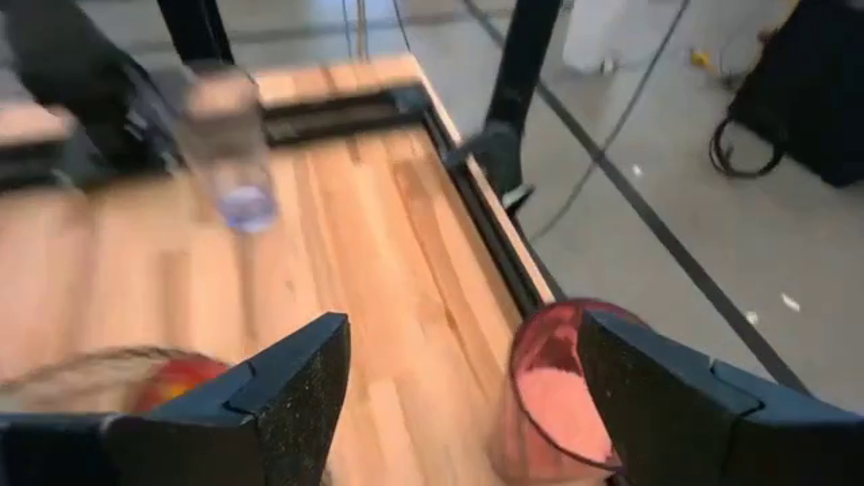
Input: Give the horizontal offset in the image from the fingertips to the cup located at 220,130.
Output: Estimate: 18.9 cm left.
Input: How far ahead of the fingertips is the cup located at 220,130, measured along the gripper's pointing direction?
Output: The cup located at 220,130: 29.3 cm.
